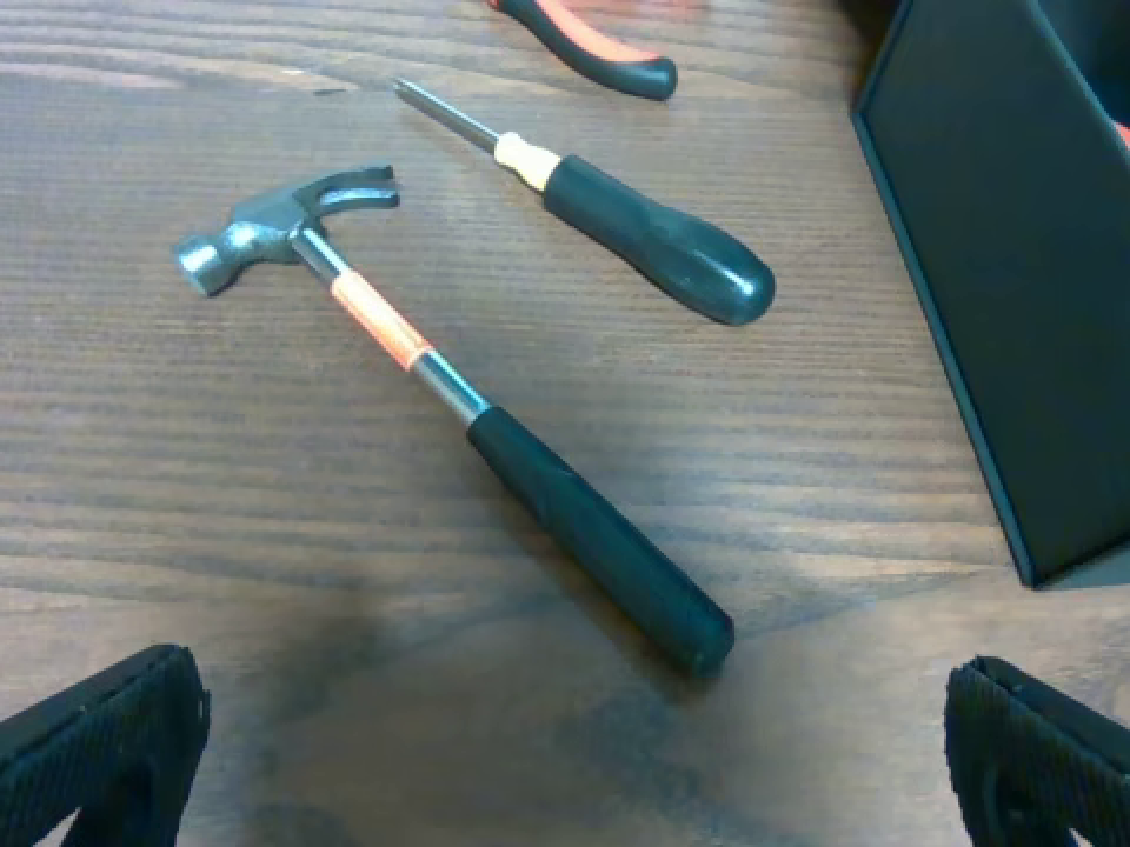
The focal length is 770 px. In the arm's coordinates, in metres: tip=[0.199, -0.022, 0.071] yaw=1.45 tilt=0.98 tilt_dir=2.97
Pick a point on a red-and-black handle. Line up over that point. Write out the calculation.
Red-and-black handle: pixel (629, 69)
Spot straight below the gripper: (548, 767)
Offset right in the picture ≈ 0.022 m
Offset up in the picture ≈ 0.221 m
Picture right, in the arm's axes = (cos(yaw), sin(yaw)) = (cos(1.45), sin(1.45)) = (0.121, 0.993)
Picture up, in the arm's axes = (-sin(yaw), cos(yaw)) = (-0.993, 0.121)
Move = offset right * picture right + offset up * picture up = 0.022 * (0.121, 0.993) + 0.221 * (-0.993, 0.121) = (-0.217, 0.049) m
Target = tip + move = (0.199, -0.022) + (-0.217, 0.049) = (-0.018, 0.027) m
Distance to move = sqrt((-0.217)^2 + 0.049^2) = 0.222 m
Lined up to begin with (within 0.02 m)? 0.222 >= 0.02, so no
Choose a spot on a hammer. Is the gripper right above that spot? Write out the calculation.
Hammer: pixel (274, 234)
Spot straight below the gripper: (548, 767)
Offset right in the picture ≈ -0.082 m
Offset up in the picture ≈ 0.136 m
Picture right, in the arm's axes = (cos(yaw), sin(yaw)) = (cos(1.45), sin(1.45)) = (0.121, 0.993)
Picture up, in the arm's axes = (-sin(yaw), cos(yaw)) = (-0.993, 0.121)
Move = offset right * picture right + offset up * picture up = -0.082 * (0.121, 0.993) + 0.136 * (-0.993, 0.121) = (-0.145, -0.065) m
Target = tip + move = (0.199, -0.022) + (-0.145, -0.065) = (0.054, -0.087) m
Distance to move = sqrt((-0.145)^2 + (-0.065)^2) = 0.159 m
Lined up (within 0.02 m)? 0.159 >= 0.02, so no
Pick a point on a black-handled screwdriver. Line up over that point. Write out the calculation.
Black-handled screwdriver: pixel (698, 262)
Spot straight below the gripper: (548, 767)
Offset right in the picture ≈ 0.038 m
Offset up in the picture ≈ 0.130 m
Picture right, in the arm's axes = (cos(yaw), sin(yaw)) = (cos(1.45), sin(1.45)) = (0.121, 0.993)
Picture up, in the arm's axes = (-sin(yaw), cos(yaw)) = (-0.993, 0.121)
Move = offset right * picture right + offset up * picture up = 0.038 * (0.121, 0.993) + 0.130 * (-0.993, 0.121) = (-0.124, 0.053) m
Target = tip + move = (0.199, -0.022) + (-0.124, 0.053) = (0.075, 0.031) m
Distance to move = sqrt((-0.124)^2 + 0.053^2) = 0.135 m
Lined up to begin with (within 0.02 m)? 0.135 >= 0.02, so no
